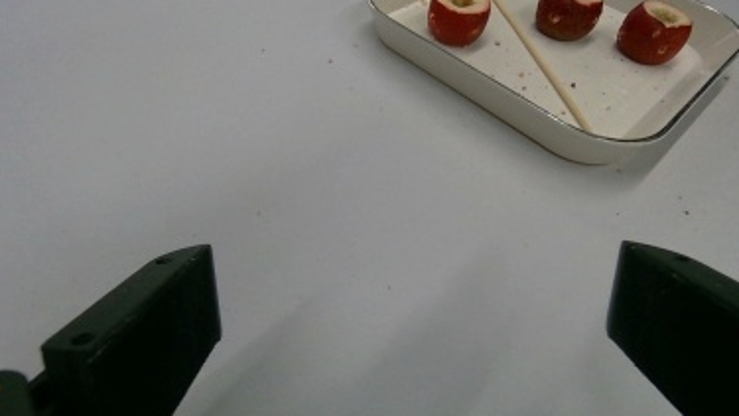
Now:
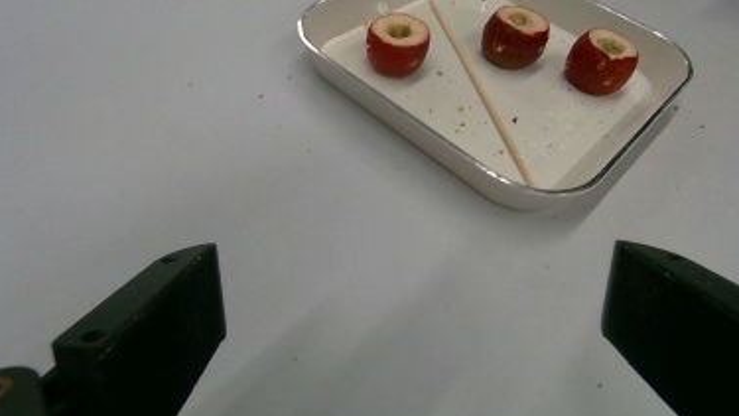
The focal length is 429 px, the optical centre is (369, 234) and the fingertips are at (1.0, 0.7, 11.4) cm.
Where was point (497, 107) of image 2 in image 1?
[555, 73]
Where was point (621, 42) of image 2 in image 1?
[674, 13]
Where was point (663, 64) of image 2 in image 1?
[713, 36]
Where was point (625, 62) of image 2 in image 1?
[680, 30]
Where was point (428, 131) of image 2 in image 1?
[496, 84]
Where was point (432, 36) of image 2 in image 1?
[492, 7]
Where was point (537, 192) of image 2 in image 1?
[606, 140]
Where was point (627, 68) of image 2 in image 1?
[681, 36]
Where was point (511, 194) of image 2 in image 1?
[580, 143]
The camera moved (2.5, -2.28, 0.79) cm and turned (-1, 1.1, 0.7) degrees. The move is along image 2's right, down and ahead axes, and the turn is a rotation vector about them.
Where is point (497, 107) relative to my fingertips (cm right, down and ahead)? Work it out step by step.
Same point in image 1: (555, 73)
Lens distortion: small
With the camera's turn undone = (555, 73) rotated by (1, -1.1, -0.7) degrees = (544, 64)
Shift in x = 544 − 497 = 47 px
Pixels from centre = 544 − 369 = 175 px
Depth = (focal length × move right − pixels from centre × move ahead) / shift = (429 × 2.5 − 175 × 0.79) / 47 = (1072.5 − 138.25) / 47 = 934.25 / 47 = 19.9 cm
Right of the camera = (x − centre x) × depth / focal length = (497 − 369) × 19.9 / 429 = 5.9 cm
Down from the camera = (y − centre y) × depth / focal length = (107 − 234) × 19.9 / 429 = -5.9 cm
From the fingertips = (right, down, depth) − fingertips = (5.9, -5.9, 19.9) − (1.0, 0.7, 11.4) = (4.9, -6.6, 8.5) cm
Between the fingers? no
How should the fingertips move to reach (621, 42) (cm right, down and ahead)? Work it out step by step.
Same point in image 1: (674, 13)
Lens distortion: small
With the camera's turn undone = (674, 13) rotated by (1, -1.1, -0.7) degrees = (662, 3)
Shift in x = 662 − 621 = 41 px
Pixels from centre = 662 − 369 = 293 px
Depth = (focal length × move right − pixels from centre × move ahead) / shift = (429 × 2.5 − 293 × 0.79) / 41 = (1072.5 − 231.47) / 41 = 841.03 / 41 = 20.5 cm
Right of the camera ≈ 12.2 cm
Down from the camera ≈ -9.3 cm
From the fingertips = (right, down, depth) − fingertips = (12.2, -9.3, 20.5) − (1.0, 0.7, 11.4) = (11.2, -10.0, 9.1) cm
Between the fingers? no
